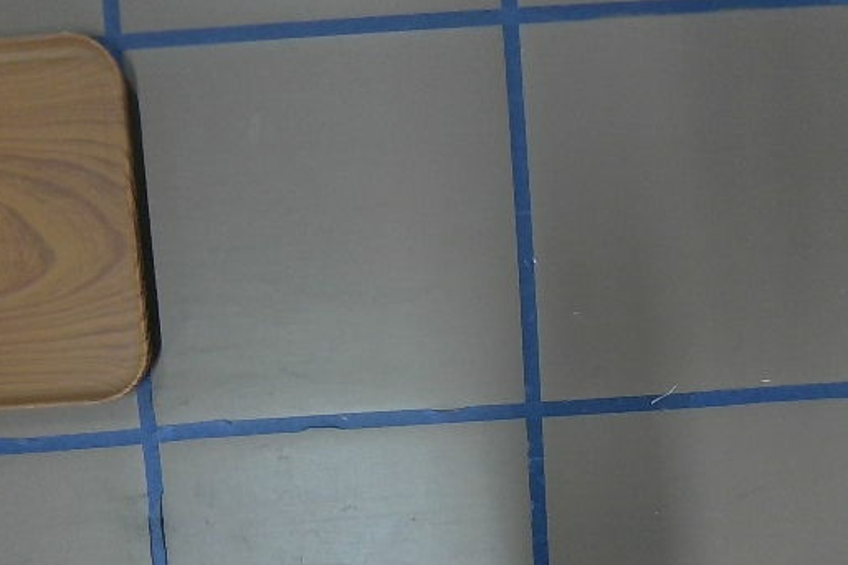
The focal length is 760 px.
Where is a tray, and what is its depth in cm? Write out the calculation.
Location: (30, 218)
Edge pixels: (28, 39), (49, 403)
Size in pixels = sqrt((49 - 28)^2 + (403 - 39)^2) = 365 px
Actual size ≈ 22.1 cm
Distance = focal length * actual size / size in pixels = 760 * 22.1 / 365 = 46.0 cm
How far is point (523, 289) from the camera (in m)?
0.472
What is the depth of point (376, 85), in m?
0.463
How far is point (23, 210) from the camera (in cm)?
46.6
